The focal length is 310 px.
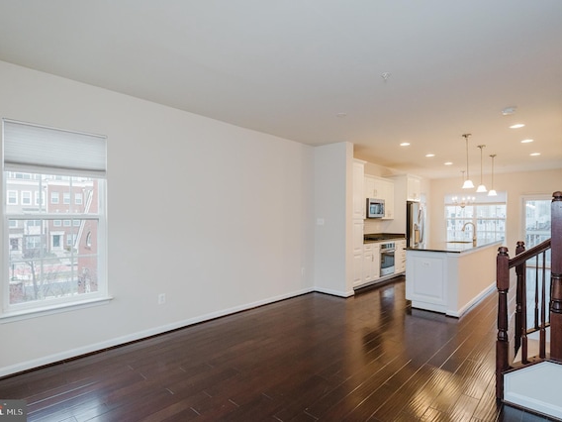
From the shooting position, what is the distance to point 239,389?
2.49 meters

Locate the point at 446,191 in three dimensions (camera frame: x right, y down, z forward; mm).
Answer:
(5344, -622, 10107)

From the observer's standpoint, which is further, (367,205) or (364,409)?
(367,205)

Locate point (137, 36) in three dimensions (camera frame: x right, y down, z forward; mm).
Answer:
(-1071, -1298, 2282)

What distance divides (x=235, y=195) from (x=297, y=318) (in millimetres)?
1935

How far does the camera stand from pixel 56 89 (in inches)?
115

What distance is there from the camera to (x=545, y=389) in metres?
2.23

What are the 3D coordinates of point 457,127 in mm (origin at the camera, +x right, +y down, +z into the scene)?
(2536, -1201, 4504)

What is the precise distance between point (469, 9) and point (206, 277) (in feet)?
12.4

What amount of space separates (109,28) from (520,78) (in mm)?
3572

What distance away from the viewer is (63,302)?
3.00 m

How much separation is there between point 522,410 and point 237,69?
349cm

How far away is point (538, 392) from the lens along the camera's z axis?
2.26m

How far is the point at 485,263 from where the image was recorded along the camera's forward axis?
570 cm

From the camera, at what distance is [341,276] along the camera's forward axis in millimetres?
5436

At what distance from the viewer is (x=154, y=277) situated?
3.62 meters

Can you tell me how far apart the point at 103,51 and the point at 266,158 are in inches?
111

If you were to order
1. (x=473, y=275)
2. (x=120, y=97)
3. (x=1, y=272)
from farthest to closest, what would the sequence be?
(x=473, y=275) → (x=120, y=97) → (x=1, y=272)

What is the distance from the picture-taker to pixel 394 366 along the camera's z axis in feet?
9.53

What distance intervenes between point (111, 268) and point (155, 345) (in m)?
0.95

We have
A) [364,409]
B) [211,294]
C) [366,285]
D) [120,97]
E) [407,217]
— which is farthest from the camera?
[407,217]

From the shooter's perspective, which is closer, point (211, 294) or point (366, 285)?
point (211, 294)
